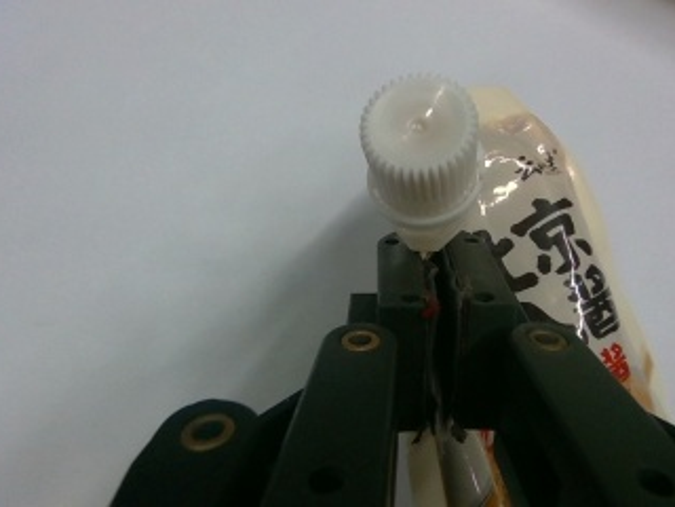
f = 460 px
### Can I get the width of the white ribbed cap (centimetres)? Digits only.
2.0

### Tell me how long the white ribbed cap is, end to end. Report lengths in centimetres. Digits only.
3.4

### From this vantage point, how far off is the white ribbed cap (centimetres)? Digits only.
8.5

